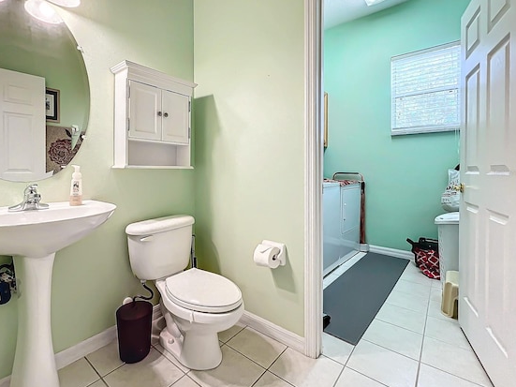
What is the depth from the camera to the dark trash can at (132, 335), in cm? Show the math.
Edges: (134, 300), (134, 363)
True span across the view ≈ 33.5 cm
Span in pixels = 363 - 300 = 63 px
Focal length ≈ 250 px
Depth = focal length · true span / span in pixels = 250 · 33.5 / 63 = 132.9 cm
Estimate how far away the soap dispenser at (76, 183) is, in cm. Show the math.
Edges: (75, 165), (75, 205)
True span across the view ≈ 20.8 cm
Span in pixels = 205 - 165 = 40 px
Depth = focal length · true span / span in pixels = 250 · 20.8 / 40 = 130.0 cm
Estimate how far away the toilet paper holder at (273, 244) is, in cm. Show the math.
Edges: (263, 240), (285, 265)
True span across the view ≈ 19.4 cm
Span in pixels = √((285 - 263)² + (265 - 240)²) = 33 px
Depth = focal length · true span / span in pixels = 250 · 19.4 / 33 = 147.0 cm
